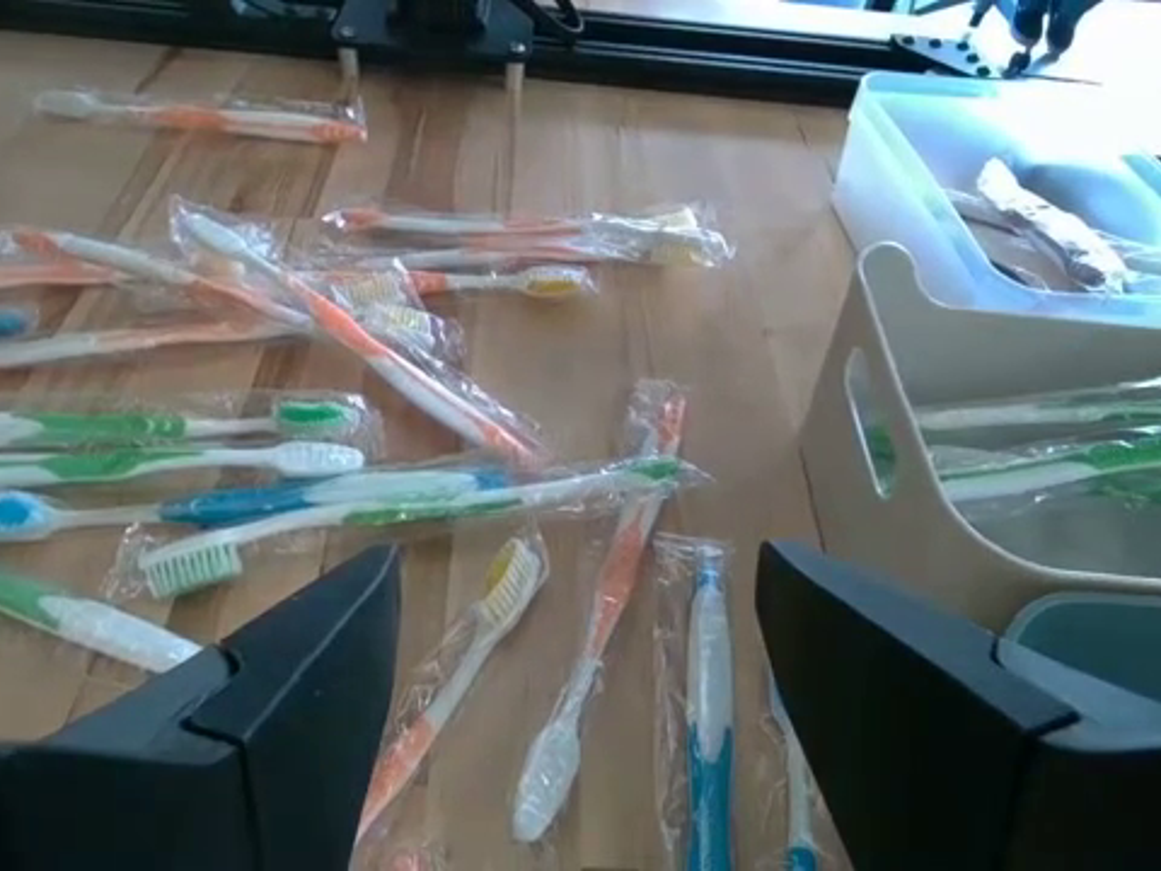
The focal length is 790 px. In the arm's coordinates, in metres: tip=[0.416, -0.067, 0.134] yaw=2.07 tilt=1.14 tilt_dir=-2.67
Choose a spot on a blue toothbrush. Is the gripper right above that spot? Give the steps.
Blue toothbrush: at (6, 516)
Where the gripper would land: (524, 868)
Error right in the image ≈ -0.168 m
Error up in the image ≈ 0.094 m
Image right, in the arm's axes = (cos(yaw), sin(yaw)) = (cos(2.07), sin(2.07)) = (-0.479, 0.878)
Image up, in the arm's axes = (-sin(yaw), cos(yaw)) = (-0.878, -0.479)
Move = error right × image right + error up × image up = -0.168 × (-0.479, 0.878) + 0.094 × (-0.878, -0.479) = (-0.002, -0.193) m
Target = tip + move = (0.416, -0.067) + (-0.002, -0.193) = (0.414, -0.260) m
Length of the move = √((-0.002)² + (-0.193)²) = 0.193 m
Lined up (within 0.02 m)? 0.193 ≥ 0.02, so no
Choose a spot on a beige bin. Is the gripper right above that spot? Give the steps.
Beige bin: at (925, 352)
Where the gripper would land: (524, 868)
Error right in the image ≈ 0.155 m
Error up in the image ≈ 0.176 m
Image right, in the arm's axes = (cos(yaw), sin(yaw)) = (cos(2.07), sin(2.07)) = (-0.479, 0.878)
Image up, in the arm's axes = (-sin(yaw), cos(yaw)) = (-0.878, -0.479)
Move = error right × image right + error up × image up = 0.155 × (-0.479, 0.878) + 0.176 × (-0.878, -0.479) = (-0.229, 0.052) m
Target = tip + move = (0.416, -0.067) + (-0.229, 0.052) = (0.187, -0.015) m
Length of the move = √((-0.229)² + 0.052²) = 0.235 m
Lined up (within 0.02 m)? 0.235 ≥ 0.02, so no
